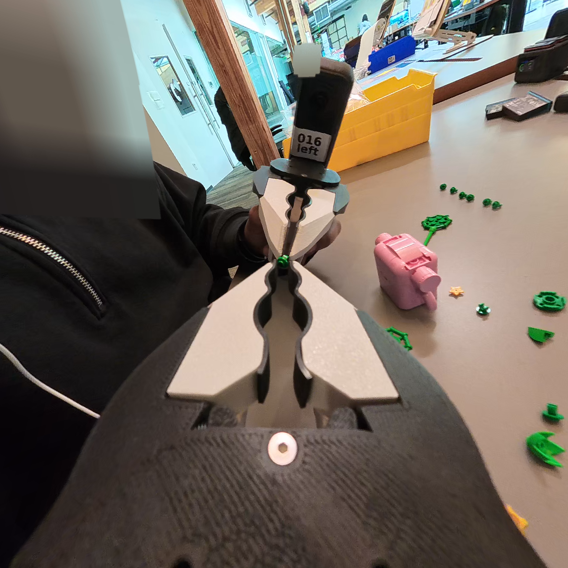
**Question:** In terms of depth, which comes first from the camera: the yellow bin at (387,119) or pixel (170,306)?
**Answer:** pixel (170,306)

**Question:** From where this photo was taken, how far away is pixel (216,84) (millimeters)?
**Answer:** around 4955 mm

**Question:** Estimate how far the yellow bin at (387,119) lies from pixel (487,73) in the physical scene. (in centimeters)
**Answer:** around 39.7 cm

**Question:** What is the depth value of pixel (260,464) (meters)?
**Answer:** around 0.047 m

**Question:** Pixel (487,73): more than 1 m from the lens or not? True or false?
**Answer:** false

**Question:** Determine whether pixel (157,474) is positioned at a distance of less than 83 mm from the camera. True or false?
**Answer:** true

